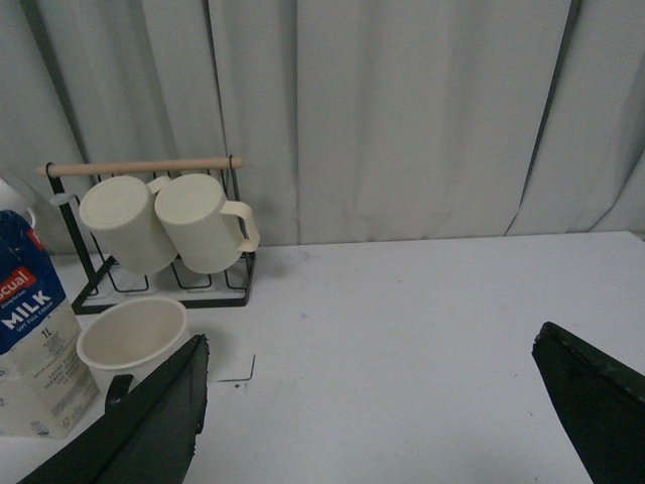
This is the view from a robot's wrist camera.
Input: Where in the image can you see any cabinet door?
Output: I don't see any cabinet door in this image.
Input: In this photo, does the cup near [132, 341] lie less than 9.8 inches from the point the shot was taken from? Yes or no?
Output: No
